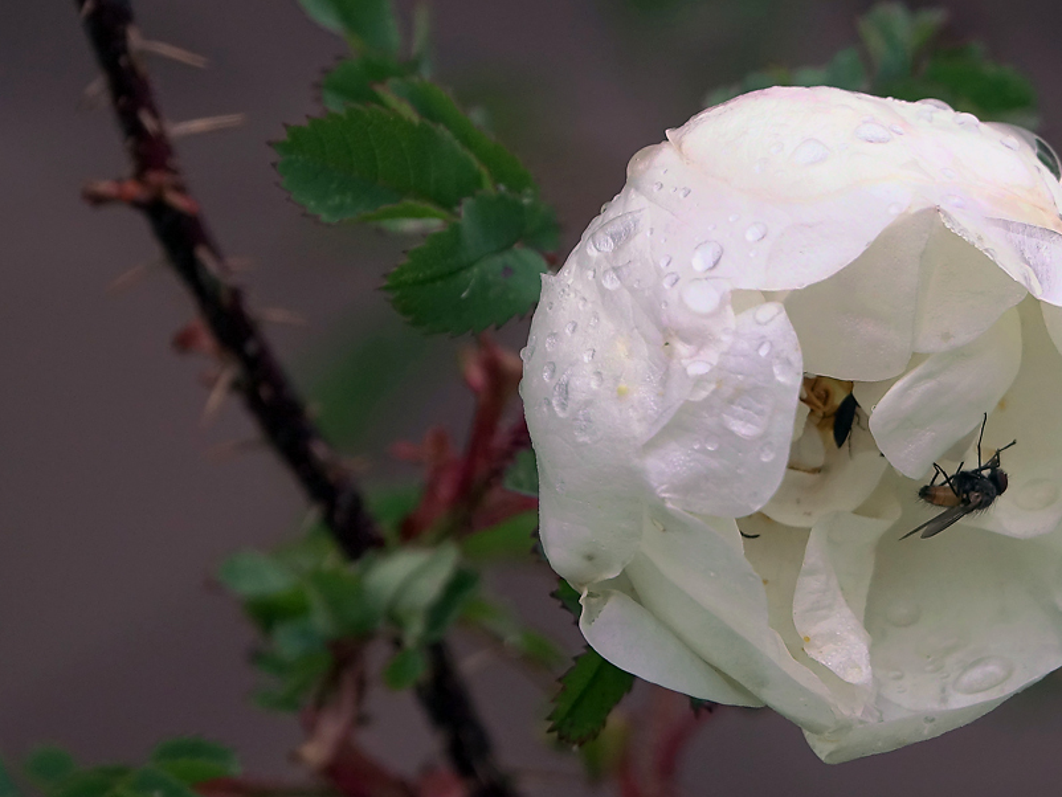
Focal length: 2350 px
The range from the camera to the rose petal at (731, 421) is 14.3 cm.
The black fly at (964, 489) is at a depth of 15.6 cm.
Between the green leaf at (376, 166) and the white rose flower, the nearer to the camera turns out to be the white rose flower.
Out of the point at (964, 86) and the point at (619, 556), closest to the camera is the point at (619, 556).
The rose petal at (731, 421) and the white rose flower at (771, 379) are 0.4 cm apart.
